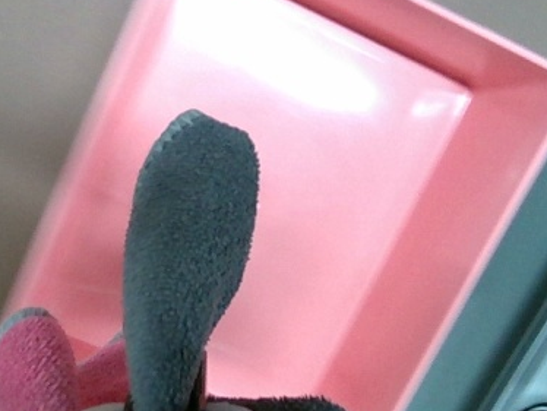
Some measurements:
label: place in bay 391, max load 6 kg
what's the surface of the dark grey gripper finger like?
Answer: it has a fuzzy, towel-like texture.
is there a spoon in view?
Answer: no, no spoon here
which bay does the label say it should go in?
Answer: bay 391
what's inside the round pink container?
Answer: it's rectangular, not round, and looks empty
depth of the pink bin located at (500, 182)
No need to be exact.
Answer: 0.37 m
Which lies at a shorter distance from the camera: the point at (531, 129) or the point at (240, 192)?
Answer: the point at (240, 192)
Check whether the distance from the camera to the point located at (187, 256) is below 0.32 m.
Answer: yes
